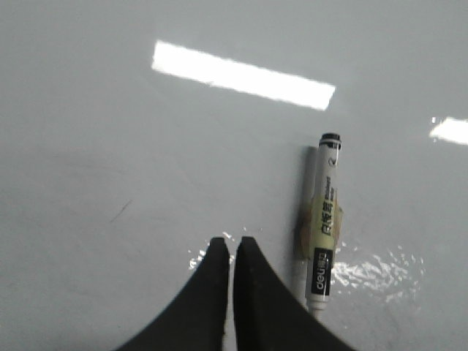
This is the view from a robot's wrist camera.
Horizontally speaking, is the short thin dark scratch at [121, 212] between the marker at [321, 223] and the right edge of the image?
no
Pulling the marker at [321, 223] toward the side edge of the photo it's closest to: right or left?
right
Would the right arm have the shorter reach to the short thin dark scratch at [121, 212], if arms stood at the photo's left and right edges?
no
